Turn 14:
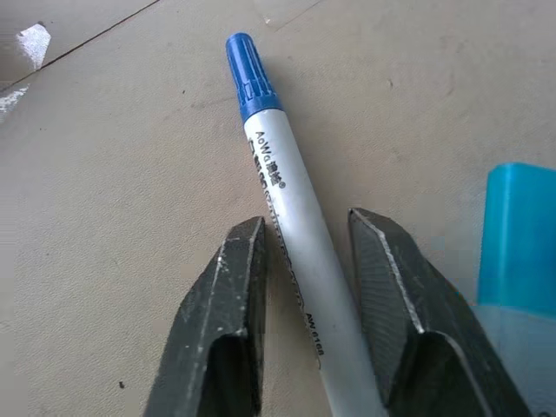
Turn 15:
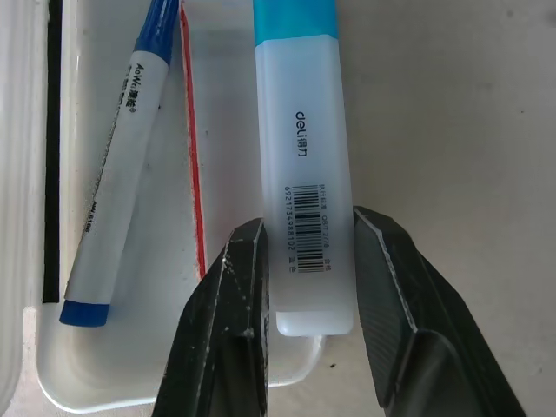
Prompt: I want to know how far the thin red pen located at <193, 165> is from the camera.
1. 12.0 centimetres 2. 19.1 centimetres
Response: 1. 12.0 centimetres

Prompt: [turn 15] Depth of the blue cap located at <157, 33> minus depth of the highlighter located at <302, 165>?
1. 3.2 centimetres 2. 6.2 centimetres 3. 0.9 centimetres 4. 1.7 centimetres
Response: 1. 3.2 centimetres

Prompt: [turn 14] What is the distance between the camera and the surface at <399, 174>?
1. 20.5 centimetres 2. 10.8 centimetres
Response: 2. 10.8 centimetres

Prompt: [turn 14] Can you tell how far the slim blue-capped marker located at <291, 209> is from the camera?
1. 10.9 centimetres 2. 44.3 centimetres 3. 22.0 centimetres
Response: 1. 10.9 centimetres

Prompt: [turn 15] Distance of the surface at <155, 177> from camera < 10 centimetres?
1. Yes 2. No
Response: 2. No

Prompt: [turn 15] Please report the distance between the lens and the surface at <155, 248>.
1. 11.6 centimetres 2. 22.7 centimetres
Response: 1. 11.6 centimetres

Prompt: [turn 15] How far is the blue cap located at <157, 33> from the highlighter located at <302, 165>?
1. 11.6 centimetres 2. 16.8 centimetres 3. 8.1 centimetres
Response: 3. 8.1 centimetres

